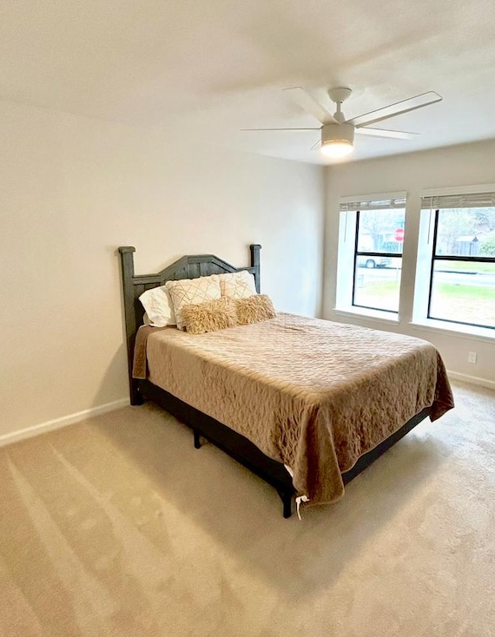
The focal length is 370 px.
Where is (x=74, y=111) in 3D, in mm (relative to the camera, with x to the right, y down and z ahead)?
(-1292, -1550, 2732)

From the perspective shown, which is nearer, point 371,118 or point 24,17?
point 24,17

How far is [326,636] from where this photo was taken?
4.84ft

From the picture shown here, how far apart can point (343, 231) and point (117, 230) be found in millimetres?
2980

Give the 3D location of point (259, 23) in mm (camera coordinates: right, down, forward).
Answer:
(52, -1290, 1558)

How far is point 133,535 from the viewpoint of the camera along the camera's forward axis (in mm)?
1985

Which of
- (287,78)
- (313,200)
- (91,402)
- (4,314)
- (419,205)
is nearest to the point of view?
(287,78)

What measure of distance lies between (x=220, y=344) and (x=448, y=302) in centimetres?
283

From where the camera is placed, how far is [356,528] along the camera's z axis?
199cm

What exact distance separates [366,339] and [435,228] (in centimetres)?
203

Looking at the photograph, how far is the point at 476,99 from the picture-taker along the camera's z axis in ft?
7.78

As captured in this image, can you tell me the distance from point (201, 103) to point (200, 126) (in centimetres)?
56

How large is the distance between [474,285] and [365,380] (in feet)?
8.34

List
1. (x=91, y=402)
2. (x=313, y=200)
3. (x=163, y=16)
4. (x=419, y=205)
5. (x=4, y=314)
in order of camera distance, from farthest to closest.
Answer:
(x=313, y=200), (x=419, y=205), (x=91, y=402), (x=4, y=314), (x=163, y=16)

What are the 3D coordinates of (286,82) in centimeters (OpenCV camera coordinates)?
(23, -141, 215)

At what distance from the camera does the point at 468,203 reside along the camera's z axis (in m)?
3.61

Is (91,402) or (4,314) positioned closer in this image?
(4,314)

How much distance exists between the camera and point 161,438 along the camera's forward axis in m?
2.91

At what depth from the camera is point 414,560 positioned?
1.79 metres

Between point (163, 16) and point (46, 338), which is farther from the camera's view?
point (46, 338)

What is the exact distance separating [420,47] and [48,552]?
3088 mm

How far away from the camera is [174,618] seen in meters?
1.56

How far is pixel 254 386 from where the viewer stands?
2157 mm
